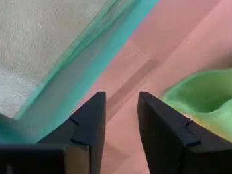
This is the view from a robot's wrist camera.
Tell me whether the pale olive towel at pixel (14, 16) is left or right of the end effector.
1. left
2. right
1

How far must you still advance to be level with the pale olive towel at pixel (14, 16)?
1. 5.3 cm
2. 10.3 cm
2

